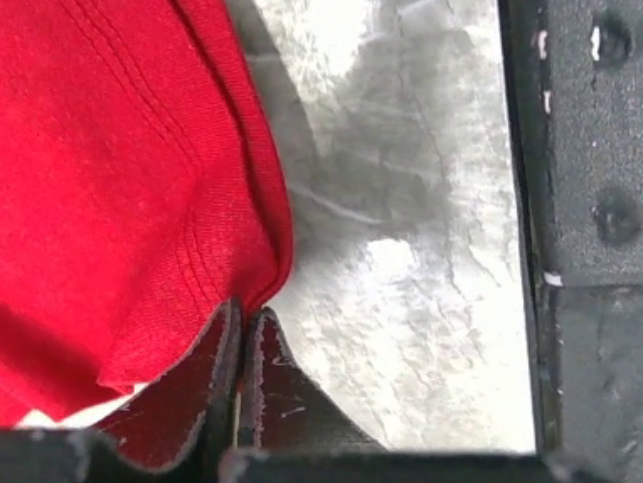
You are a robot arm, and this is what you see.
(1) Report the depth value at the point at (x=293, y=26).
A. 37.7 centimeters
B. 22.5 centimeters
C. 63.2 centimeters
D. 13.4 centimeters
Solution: D. 13.4 centimeters
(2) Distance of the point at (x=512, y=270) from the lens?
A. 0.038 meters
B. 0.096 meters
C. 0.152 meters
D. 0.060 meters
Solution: C. 0.152 meters
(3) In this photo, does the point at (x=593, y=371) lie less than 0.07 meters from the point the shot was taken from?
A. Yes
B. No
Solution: B. No
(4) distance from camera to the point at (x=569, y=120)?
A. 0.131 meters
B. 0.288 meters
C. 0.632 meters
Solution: A. 0.131 meters
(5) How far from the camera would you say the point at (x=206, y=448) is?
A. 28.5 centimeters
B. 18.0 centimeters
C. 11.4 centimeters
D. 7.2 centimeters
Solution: D. 7.2 centimeters
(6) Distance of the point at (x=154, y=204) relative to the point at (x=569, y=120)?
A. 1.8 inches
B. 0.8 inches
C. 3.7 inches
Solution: C. 3.7 inches
